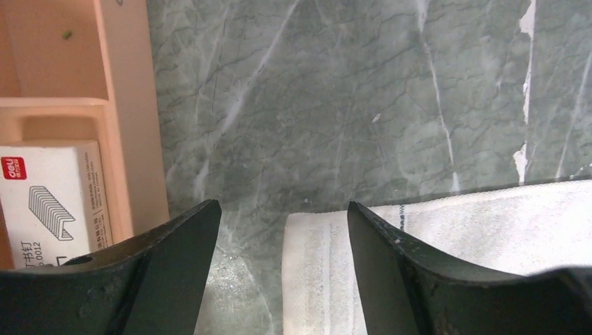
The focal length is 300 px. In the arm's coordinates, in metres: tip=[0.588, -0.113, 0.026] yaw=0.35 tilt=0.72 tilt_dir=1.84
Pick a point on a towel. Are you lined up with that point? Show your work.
Towel: pixel (516, 229)
Where the gripper would land if it went straight down: (282, 196)
Gap right in the picture ≈ 0.141 m
Gap up in the picture ≈ -0.022 m
Picture right, in the arm's axes = (cos(yaw), sin(yaw)) = (cos(0.35), sin(0.35)) = (0.939, 0.343)
Picture up, in the arm's axes = (-sin(yaw), cos(yaw)) = (-0.343, 0.939)
Move = gap right × picture right + gap up × picture up = 0.141 × (0.939, 0.343) + (-0.022) × (-0.343, 0.939) = (0.140, 0.028) m
New position = tip + move = (0.588, -0.113) + (0.140, 0.028) = (0.728, -0.085) m
Length of the move = √(0.140² + 0.028²) = 0.143 m
Lined up (within 0.02 m)? 0.143 ≥ 0.02, so no
